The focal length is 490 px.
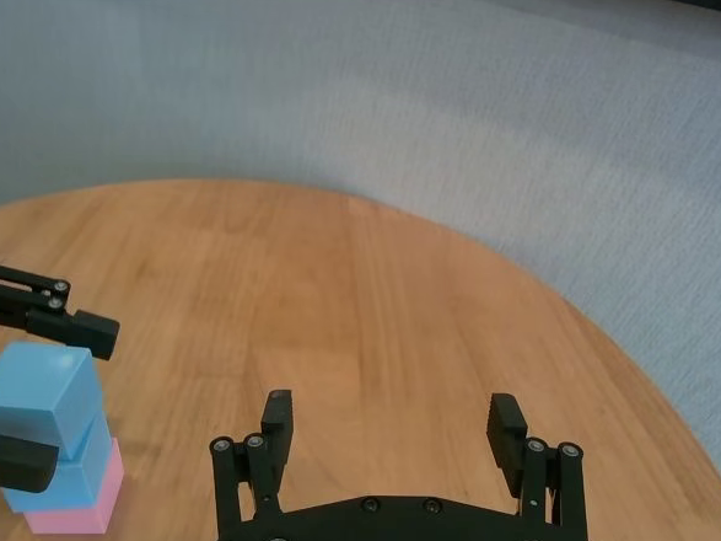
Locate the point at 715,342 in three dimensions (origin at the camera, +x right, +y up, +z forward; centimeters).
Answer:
(33.4, -6.8, 45.2)

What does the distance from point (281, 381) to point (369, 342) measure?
0.07m

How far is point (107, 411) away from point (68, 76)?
1.859 feet

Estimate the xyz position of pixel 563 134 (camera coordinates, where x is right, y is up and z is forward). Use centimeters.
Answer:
(17.8, 11.9, 42.7)

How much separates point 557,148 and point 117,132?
0.56 metres

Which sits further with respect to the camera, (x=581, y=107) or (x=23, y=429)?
(x=581, y=107)

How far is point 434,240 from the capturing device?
486 mm

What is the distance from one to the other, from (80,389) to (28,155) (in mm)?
740

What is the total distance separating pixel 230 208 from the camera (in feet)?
1.53

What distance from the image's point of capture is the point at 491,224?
1.618 ft

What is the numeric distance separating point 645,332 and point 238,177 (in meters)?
0.48

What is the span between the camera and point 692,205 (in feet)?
1.34

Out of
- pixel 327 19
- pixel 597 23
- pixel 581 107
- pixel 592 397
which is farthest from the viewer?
pixel 327 19

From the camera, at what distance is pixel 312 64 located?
19.48 inches

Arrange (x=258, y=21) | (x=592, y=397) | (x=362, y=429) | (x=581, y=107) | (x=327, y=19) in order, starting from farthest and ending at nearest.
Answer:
(x=258, y=21) → (x=327, y=19) → (x=581, y=107) → (x=592, y=397) → (x=362, y=429)

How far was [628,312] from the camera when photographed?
0.47 meters

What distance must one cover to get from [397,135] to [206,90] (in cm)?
23.9

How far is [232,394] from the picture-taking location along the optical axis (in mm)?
292

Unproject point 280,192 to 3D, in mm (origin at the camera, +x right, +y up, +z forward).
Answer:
(-84, 82, 512)

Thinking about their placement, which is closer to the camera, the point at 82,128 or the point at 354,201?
the point at 354,201

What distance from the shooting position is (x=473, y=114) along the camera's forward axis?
17.78 inches

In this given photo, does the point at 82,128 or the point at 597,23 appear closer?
the point at 597,23

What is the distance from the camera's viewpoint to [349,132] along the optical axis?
512 mm
